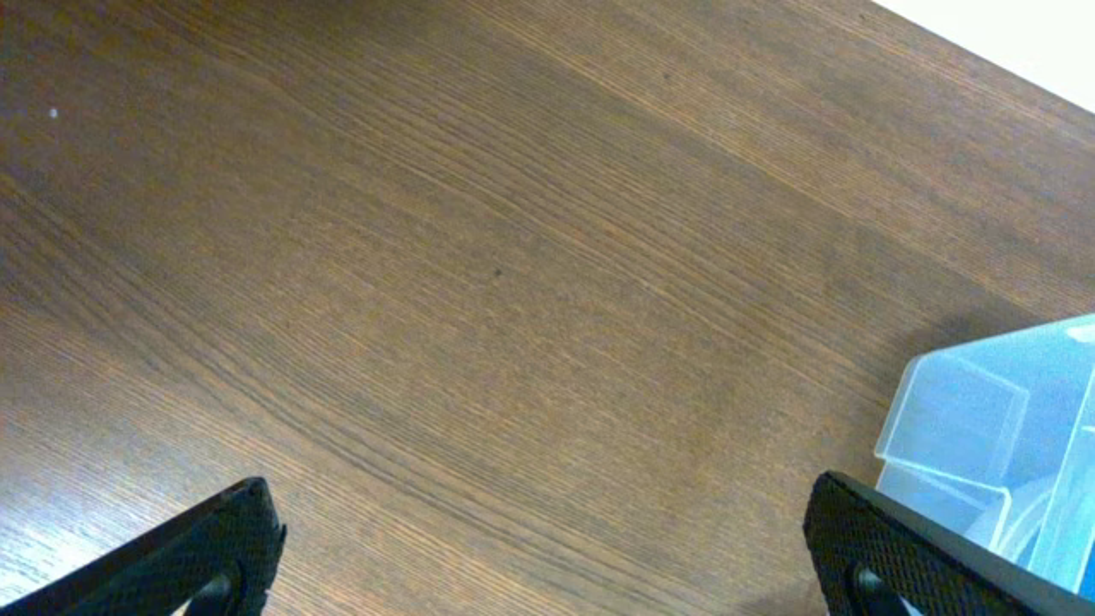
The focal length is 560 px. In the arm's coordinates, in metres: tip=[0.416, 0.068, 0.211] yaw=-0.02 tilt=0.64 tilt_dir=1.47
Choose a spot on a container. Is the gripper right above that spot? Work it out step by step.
Container: at (986, 442)
Going straight down, the gripper lands at: (523, 439)
Gap right in the picture ≈ 0.271 m
Gap up in the picture ≈ -0.002 m
Picture right, in the arm's axes = (cos(yaw), sin(yaw)) = (cos(-0.02), sin(-0.02)) = (1.000, -0.020)
Picture up, in the arm's axes = (-sin(yaw), cos(yaw)) = (0.020, 1.000)
Move = gap right · picture right + gap up · picture up = 0.271 · (1.000, -0.020) + (-0.002) · (0.020, 1.000) = (0.271, -0.007) m
Target = tip + move = (0.416, 0.068) + (0.271, -0.007) = (0.687, 0.061) m
Distance to move = √(0.271² + (-0.007)²) = 0.271 m
Lined up (within 0.02 m)? 0.271 ≥ 0.02, so no
